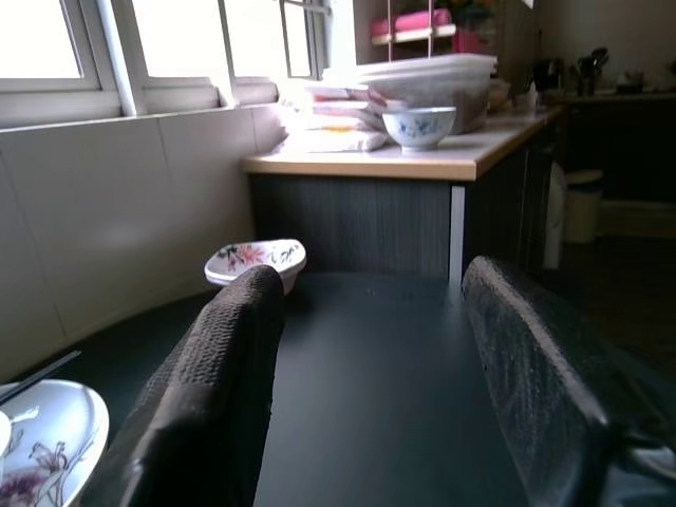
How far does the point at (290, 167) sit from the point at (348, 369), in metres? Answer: about 0.392 meters
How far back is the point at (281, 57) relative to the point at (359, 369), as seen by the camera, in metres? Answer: about 0.499 meters
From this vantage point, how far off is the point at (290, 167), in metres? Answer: about 0.712 meters
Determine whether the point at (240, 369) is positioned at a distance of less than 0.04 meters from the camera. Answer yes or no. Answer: no
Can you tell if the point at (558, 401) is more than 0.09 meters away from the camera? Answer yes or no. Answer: no
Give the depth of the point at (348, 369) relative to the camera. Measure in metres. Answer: about 0.426 meters
